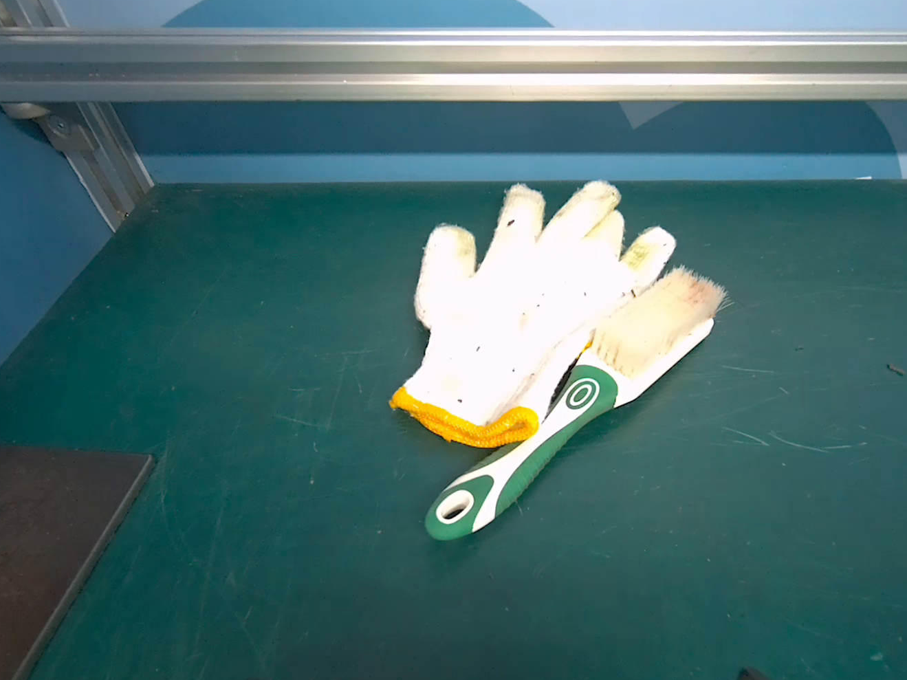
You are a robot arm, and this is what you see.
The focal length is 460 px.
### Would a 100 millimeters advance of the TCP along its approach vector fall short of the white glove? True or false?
true

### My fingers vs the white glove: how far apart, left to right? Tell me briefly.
Something like 4 millimeters right.

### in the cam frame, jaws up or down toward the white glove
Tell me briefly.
In the picture, up.

